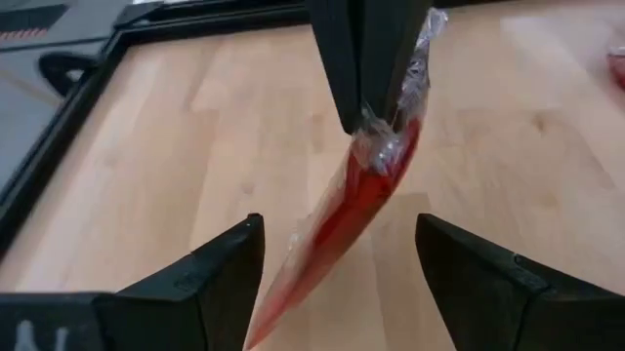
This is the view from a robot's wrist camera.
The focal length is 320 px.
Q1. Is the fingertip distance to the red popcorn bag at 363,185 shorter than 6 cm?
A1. Yes

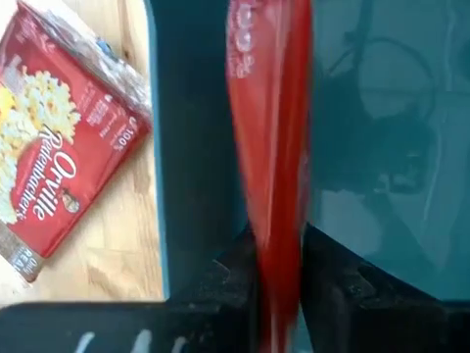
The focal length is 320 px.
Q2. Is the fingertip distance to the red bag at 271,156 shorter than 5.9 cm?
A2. Yes

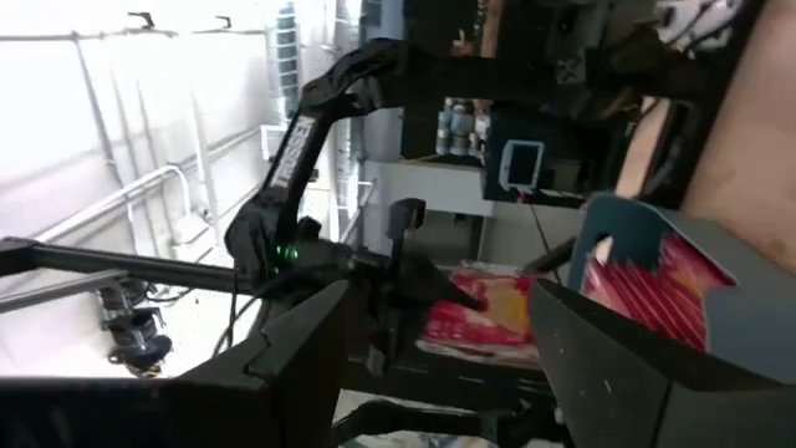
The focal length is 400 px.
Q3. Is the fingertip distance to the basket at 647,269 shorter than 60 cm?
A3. Yes

